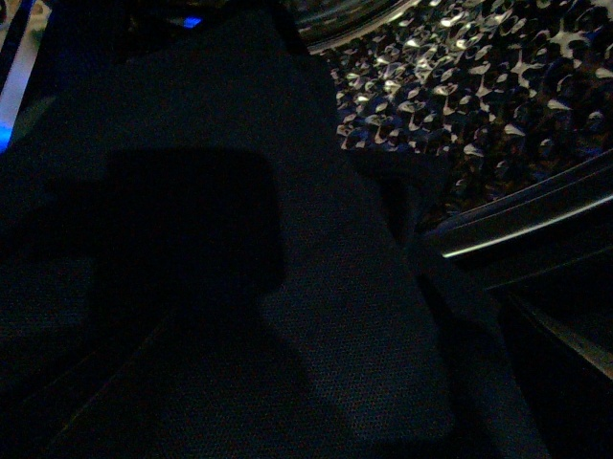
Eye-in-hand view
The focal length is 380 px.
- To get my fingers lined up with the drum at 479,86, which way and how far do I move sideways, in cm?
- right by 13.8 centimetres
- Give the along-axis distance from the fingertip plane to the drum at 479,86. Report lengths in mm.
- about 265 millimetres
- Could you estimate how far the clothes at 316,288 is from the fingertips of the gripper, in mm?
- about 9 millimetres
